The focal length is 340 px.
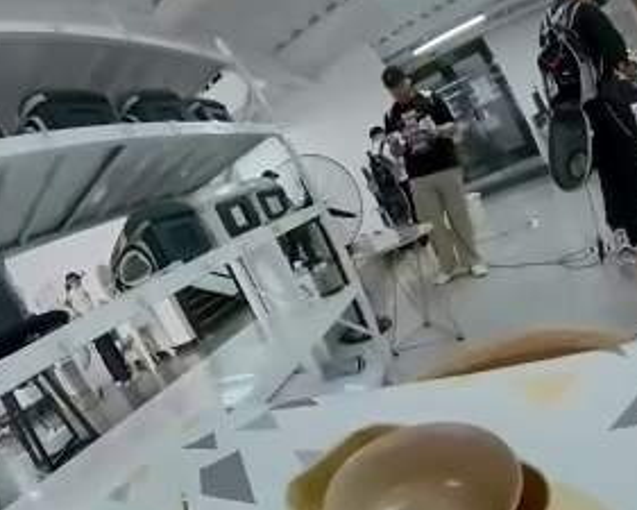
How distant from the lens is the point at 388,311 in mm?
3027

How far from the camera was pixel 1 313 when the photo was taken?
1.419 feet

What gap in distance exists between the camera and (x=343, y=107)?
497.7 cm

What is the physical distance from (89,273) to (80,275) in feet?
0.581

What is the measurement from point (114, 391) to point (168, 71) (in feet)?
12.324

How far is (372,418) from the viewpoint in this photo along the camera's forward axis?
371mm

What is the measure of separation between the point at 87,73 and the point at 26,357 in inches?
44.76

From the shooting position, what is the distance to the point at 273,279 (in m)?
2.047

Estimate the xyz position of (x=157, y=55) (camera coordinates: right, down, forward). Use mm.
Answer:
(-551, -839, 1273)

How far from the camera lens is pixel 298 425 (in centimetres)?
40.5

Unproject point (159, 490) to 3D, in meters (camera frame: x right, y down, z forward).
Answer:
(-0.183, 0.299, 0.334)

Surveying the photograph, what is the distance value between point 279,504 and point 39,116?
3.347ft

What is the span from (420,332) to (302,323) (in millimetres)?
1249

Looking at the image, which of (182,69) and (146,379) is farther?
(146,379)

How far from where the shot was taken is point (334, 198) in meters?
2.825

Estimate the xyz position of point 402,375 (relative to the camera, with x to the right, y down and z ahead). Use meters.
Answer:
(0.506, 0.649, 1.998)

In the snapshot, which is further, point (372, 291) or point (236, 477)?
point (372, 291)

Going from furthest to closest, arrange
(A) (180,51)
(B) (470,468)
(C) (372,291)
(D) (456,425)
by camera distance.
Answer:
(C) (372,291) → (A) (180,51) → (D) (456,425) → (B) (470,468)

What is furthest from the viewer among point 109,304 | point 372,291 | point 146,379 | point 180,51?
point 146,379

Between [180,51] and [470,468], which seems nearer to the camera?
[470,468]

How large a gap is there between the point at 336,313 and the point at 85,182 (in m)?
1.096

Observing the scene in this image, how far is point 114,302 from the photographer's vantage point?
1.978ft

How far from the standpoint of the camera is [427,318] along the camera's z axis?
8.619 feet
